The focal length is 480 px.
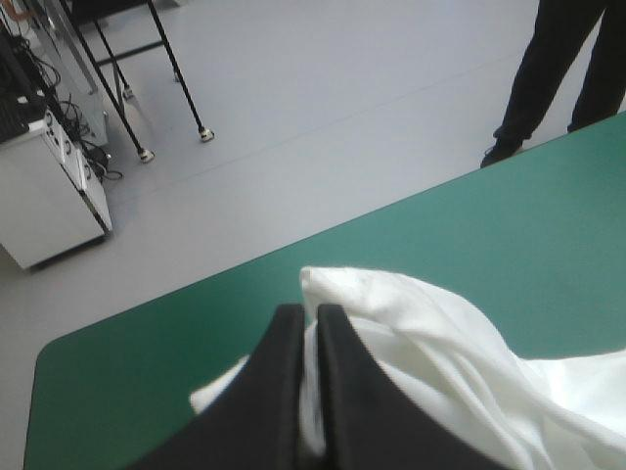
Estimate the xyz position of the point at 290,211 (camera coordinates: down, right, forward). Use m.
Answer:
(0.004, -0.087, 2.192)

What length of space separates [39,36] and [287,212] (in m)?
1.466

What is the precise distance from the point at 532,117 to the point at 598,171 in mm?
1238

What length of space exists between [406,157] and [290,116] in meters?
0.816

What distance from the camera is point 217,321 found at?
751 millimetres

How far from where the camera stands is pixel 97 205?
2.268 metres

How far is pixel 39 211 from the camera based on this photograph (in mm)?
2076

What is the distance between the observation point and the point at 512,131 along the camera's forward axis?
2043 mm

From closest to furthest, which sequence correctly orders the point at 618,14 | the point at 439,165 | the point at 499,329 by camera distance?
the point at 499,329, the point at 618,14, the point at 439,165

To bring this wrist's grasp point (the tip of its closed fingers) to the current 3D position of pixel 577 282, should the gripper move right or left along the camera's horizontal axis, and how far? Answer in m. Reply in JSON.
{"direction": "right", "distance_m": 0.368}

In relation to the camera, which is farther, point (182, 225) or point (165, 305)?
point (182, 225)

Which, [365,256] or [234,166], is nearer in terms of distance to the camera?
[365,256]

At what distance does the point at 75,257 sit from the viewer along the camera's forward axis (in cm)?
226.9

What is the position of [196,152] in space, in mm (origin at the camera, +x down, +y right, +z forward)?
(-332, -638, 2732)

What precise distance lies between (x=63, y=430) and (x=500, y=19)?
3.360 m

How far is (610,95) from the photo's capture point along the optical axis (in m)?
1.820

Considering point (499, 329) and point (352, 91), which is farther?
point (352, 91)

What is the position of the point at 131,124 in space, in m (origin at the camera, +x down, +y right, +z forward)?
(-0.557, -1.146, 3.141)

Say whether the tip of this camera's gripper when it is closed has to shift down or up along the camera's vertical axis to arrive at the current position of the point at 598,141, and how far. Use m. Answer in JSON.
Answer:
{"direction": "up", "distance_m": 0.158}

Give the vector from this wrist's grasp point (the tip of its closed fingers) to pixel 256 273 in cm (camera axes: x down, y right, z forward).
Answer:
(7.4, -8.9, 69.0)

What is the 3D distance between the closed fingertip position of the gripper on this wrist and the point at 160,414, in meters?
0.617

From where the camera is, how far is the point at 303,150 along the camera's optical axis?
8.279 feet

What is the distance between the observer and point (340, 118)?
2.677 metres

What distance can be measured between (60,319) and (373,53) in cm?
238.0

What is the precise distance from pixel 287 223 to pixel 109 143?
5.002ft

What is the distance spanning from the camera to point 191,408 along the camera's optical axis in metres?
0.649

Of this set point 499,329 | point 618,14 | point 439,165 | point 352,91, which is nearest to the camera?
point 499,329
